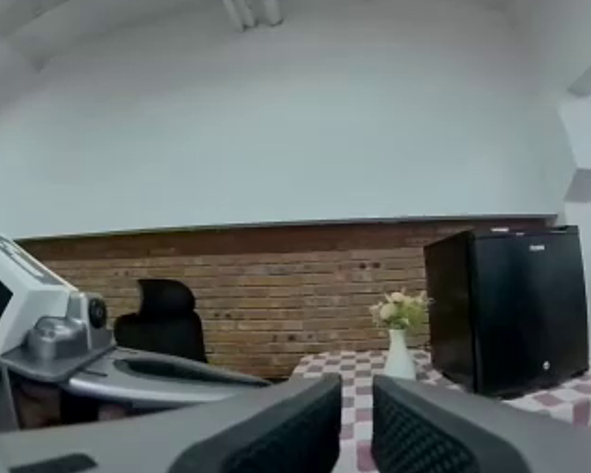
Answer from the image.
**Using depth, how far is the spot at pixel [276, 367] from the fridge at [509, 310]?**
1.19 metres

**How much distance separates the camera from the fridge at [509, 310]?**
0.61 metres

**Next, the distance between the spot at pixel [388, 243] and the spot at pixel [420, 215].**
0.23 metres

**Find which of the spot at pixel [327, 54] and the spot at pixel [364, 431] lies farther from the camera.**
The spot at pixel [327, 54]

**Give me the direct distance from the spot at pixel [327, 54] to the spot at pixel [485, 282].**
1.60 metres

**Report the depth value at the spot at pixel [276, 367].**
1.45 metres

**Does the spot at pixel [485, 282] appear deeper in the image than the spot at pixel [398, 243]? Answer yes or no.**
No

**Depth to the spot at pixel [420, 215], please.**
1.32 metres

